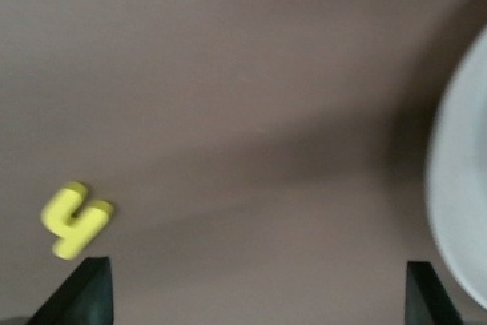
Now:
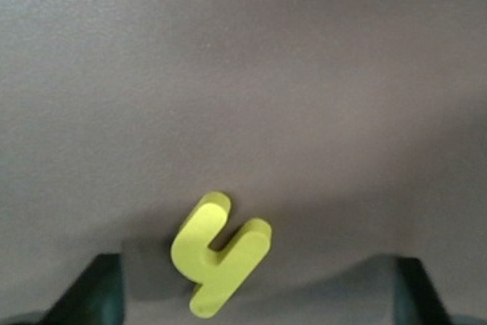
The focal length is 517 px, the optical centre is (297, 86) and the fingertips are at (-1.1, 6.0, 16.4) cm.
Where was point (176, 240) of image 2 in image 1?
[44, 210]
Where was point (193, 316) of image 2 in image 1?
[60, 258]
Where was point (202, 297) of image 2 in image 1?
[64, 246]
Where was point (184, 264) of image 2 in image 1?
[51, 225]
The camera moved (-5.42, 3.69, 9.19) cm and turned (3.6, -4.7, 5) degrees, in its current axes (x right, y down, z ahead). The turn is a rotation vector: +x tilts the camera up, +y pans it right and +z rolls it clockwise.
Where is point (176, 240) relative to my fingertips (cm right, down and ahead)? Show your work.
In image 1: (44, 210)
Lens distortion: small
Without the rotation = (44, 210) rotated by (-3.6, 4.7, -5) degrees = (103, 259)
Parallax in x = 103 - 176 = -73 px
Pixels from centre = 103 - 297 = -194 px
Depth = (focal length * move right - pixels from centre * move ahead) / parallax = (517 * (-5.42) - (-194) * 9.19) / (-73) = (-2802.14 - (-1782.86)) / (-73) = -1019.28 / (-73) = 14.0 cm
Right of the camera = (x - centre x) * depth / focal length = (176 - 297) * 14.0 / 517 = -3.3 cm
Down from the camera = (y - centre y) * depth / focal length = (240 - 86) * 14.0 / 517 = 4.2 cm
Offset = (right, down, depth) - fingertips = (-3.3, 4.2, 14.0) - (-1.1, 6.0, 16.4) = (-2.2, -1.8, -2.4) cm
Is that point where the fingertips would close? no
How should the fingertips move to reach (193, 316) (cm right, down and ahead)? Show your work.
In image 1: (60, 258)
Lens distortion: small
Without the rotation = (60, 258) rotated by (-3.6, 4.7, -5) degrees = (121, 307)
Parallax in x = 121 - 193 = -72 px
Pixels from centre = 121 - 297 = -176 px
Depth = (focal length * move right - pixels from centre * move ahead) / parallax = (517 * (-5.42) - (-176) * 9.19) / (-72) = (-2802.14 - (-1617.44)) / (-72) = -1184.7 / (-72) = 16.5 cm
Right of the camera = (x - centre x) * depth / focal length = (193 - 297) * 16.5 / 517 = -3.3 cm
Down from the camera = (y - centre y) * depth / focal length = (316 - 86) * 16.5 / 517 = 7.3 cm
Offset = (right, down, depth) - fingertips = (-3.3, 7.3, 16.5) - (-1.1, 6.0, 16.4) = (-2.2, 1.3, 0.1) cm
Is that point where the fingertips would close? maybe
